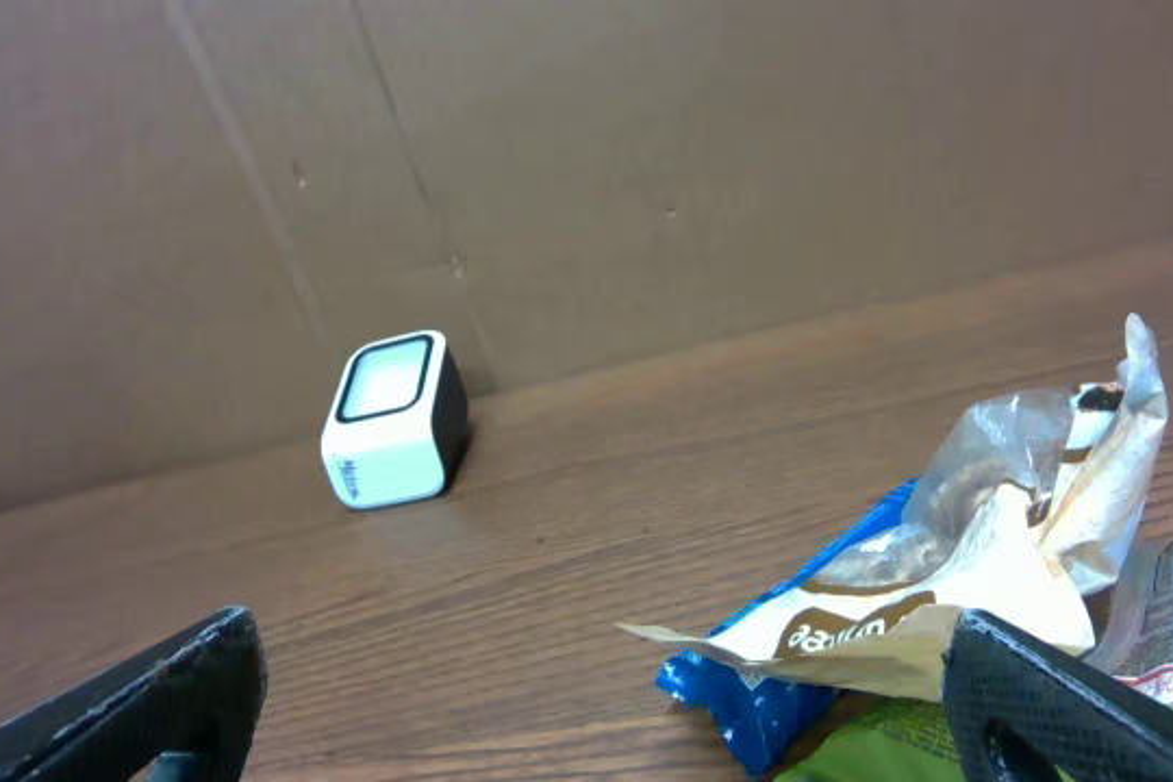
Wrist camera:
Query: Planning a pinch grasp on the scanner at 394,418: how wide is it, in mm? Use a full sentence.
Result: The width across the scanner at 394,418 works out to 116 millimeters.
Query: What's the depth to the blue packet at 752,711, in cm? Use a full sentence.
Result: From the viewpoint of this photo, the blue packet at 752,711 is 24.8 centimeters away.
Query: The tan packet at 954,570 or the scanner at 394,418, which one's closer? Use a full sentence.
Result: In the depth comparison of the scanner at 394,418 and the tan packet at 954,570, the closer one is the tan packet.
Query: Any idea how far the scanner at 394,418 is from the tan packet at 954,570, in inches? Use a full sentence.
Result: The direct distance between the scanner at 394,418 and the tan packet at 954,570 works out to 15.8 inches.
